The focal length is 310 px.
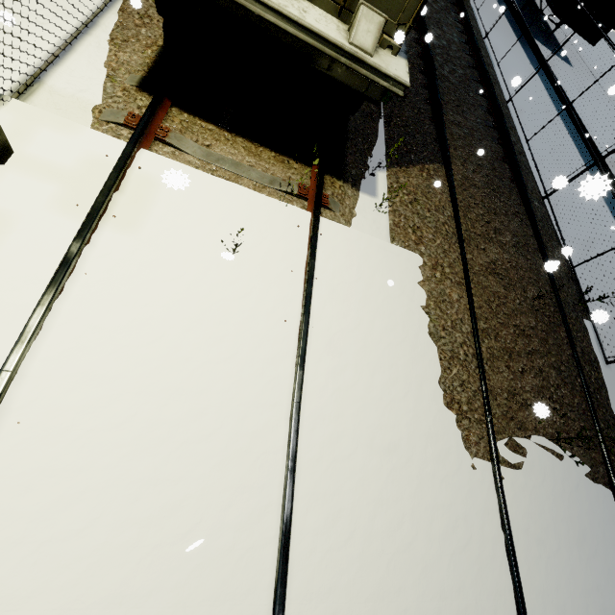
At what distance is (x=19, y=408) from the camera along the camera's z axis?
2084 mm

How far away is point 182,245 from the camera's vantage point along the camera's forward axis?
3.04 meters

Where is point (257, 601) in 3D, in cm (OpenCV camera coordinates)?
(-35, 205, 215)

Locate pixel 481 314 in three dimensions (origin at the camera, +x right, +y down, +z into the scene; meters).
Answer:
(2.45, 0.10, 4.33)

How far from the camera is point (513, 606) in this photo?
9.37ft

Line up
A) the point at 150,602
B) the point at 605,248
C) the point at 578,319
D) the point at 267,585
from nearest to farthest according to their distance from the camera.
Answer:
1. the point at 150,602
2. the point at 267,585
3. the point at 578,319
4. the point at 605,248

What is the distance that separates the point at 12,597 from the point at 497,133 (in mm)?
10377

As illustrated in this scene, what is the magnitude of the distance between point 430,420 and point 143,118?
4505 millimetres

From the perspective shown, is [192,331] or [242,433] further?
[192,331]

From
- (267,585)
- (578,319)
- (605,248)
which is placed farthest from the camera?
(605,248)

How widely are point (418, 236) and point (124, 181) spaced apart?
12.5 feet

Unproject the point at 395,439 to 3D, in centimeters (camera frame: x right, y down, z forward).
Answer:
(88, 133, 309)

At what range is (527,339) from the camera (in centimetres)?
452

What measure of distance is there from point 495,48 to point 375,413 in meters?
14.7

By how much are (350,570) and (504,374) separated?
300 cm

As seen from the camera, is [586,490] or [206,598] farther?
[586,490]

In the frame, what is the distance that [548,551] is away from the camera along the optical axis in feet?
10.7

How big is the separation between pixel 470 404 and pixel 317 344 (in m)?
1.99

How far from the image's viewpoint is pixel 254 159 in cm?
407

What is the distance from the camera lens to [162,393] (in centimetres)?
245

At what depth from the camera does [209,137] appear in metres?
3.92

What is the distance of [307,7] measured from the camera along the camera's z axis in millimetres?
2975

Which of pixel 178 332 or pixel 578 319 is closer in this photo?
pixel 178 332
